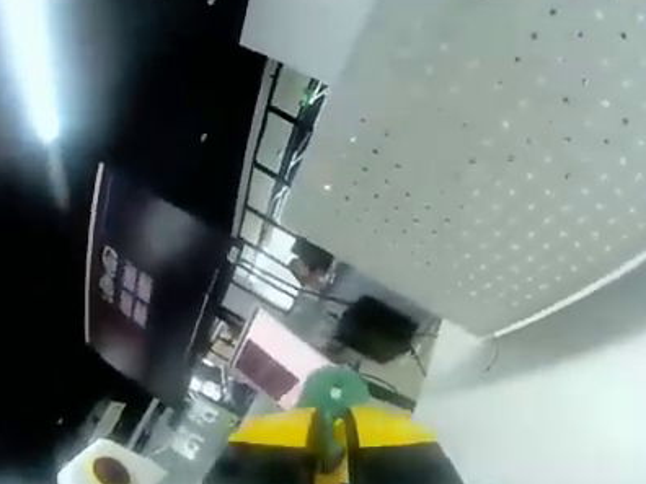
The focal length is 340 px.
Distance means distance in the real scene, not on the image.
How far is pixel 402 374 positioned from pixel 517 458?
8.049 feet

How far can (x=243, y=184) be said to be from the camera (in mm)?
5086

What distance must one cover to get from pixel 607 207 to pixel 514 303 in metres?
0.192

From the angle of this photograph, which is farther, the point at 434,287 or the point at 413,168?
the point at 434,287

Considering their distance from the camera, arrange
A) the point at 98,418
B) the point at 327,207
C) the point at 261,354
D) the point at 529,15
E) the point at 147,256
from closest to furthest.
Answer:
the point at 529,15 → the point at 327,207 → the point at 147,256 → the point at 261,354 → the point at 98,418

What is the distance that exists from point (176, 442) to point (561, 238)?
20.864 feet

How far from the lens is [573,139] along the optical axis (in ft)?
0.726

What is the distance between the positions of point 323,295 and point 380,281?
108.92 inches

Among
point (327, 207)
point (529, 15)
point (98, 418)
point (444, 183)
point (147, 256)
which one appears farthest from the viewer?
point (98, 418)

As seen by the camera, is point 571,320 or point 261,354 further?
point 261,354

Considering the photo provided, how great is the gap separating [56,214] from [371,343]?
2.801m

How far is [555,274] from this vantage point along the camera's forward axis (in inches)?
13.06

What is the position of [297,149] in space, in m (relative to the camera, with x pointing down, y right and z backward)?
(-1.223, -0.333, -4.421)

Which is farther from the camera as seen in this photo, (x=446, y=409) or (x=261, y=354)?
(x=261, y=354)

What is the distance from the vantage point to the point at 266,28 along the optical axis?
257.0 centimetres

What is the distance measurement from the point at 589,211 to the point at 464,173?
134mm

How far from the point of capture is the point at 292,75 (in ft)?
11.885

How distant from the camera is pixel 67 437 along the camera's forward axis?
10.385ft

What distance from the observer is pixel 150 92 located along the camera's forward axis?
7.627ft

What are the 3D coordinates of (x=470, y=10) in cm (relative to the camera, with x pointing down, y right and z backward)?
(-16.7, 10.5, -19.0)

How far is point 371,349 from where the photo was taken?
2757mm

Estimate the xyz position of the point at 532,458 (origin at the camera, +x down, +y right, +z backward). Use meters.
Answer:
(0.233, 0.224, -0.265)

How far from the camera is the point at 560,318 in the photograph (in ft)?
1.164
